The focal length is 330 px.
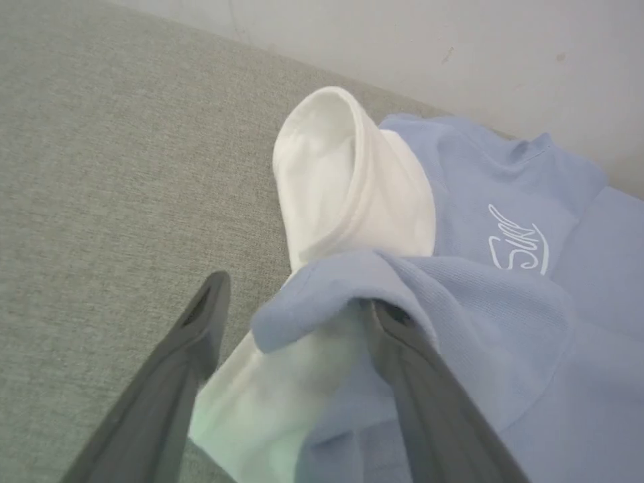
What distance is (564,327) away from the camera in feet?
0.531

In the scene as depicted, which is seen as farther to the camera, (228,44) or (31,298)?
(228,44)

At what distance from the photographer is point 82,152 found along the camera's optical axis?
0.172m

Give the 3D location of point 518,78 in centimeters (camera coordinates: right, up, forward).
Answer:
(25.1, 20.9, 42.1)

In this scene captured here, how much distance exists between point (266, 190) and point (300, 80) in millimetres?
136

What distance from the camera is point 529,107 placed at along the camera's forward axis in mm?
456

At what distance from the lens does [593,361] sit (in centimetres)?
19.8

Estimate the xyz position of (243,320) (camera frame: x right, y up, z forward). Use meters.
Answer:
(-0.036, -0.036, 0.150)

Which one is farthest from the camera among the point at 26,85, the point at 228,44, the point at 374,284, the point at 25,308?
the point at 228,44

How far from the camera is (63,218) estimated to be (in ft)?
0.491

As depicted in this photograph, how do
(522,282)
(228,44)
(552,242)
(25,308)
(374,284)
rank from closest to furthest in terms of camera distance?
(374,284), (25,308), (522,282), (552,242), (228,44)

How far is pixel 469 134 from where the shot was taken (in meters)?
0.264

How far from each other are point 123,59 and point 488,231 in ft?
0.941

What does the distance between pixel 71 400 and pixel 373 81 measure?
1.493 feet

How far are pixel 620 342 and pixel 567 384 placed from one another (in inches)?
2.47

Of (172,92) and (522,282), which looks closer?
(522,282)

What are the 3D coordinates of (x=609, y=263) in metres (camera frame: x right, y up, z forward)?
(0.221, -0.017, 0.259)

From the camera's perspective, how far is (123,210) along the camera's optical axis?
0.161 meters

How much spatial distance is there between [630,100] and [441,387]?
573mm

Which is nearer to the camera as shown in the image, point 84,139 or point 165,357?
point 165,357

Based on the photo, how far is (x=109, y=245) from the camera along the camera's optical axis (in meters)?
0.149

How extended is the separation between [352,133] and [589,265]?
217 mm

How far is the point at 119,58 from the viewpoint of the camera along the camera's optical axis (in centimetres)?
22.6
